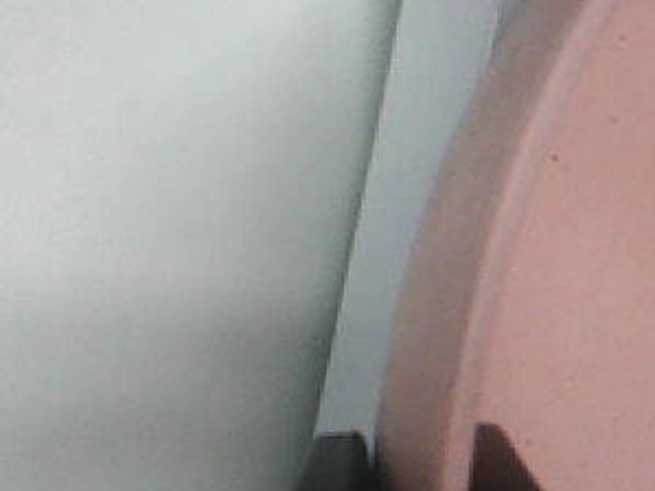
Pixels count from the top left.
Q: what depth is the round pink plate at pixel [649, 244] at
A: 16.1 cm.
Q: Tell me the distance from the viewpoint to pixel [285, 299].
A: Roughly 24.4 cm from the viewpoint.
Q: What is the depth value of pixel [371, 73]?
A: Maybe 24.7 cm.
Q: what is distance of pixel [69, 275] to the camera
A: Depth: 21.5 cm.
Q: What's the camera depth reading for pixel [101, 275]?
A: 21.8 cm, roughly.
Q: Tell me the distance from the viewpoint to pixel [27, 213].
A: The depth is 20.8 cm.
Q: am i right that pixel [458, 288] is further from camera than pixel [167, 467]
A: no
